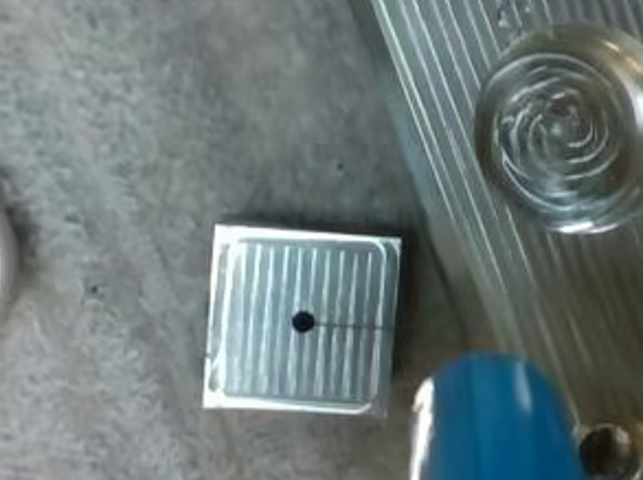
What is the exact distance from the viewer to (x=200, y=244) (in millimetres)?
312

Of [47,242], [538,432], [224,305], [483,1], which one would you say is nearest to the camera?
[538,432]

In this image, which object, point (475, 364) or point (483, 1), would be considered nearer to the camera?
point (475, 364)

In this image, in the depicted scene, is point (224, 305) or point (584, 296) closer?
point (584, 296)

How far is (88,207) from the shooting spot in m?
0.310

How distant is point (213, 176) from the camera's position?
0.311 metres

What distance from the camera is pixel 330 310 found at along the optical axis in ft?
0.935

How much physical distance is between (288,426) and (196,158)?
0.066 metres

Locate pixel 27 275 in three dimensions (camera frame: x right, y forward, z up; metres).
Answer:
(-0.066, 0.310, -0.008)

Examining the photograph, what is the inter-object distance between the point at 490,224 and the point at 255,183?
0.072m

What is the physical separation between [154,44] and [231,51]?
17 mm

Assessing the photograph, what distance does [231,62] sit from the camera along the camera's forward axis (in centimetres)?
31.0

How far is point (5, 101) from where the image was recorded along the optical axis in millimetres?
308

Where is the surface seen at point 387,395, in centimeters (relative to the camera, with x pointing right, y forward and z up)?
(1.4, 28.8, -3.4)

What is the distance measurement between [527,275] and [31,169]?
0.389 ft

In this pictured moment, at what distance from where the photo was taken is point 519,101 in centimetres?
26.0

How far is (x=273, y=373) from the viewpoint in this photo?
0.934ft

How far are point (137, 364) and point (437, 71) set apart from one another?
0.105 meters

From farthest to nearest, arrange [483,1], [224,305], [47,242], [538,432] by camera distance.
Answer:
[47,242] → [224,305] → [483,1] → [538,432]

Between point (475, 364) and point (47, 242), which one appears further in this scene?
point (47, 242)

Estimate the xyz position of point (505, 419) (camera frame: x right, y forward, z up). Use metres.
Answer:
(0.017, 0.123, -0.017)

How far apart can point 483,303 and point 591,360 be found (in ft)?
0.080

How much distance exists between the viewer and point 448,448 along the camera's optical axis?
0.391ft
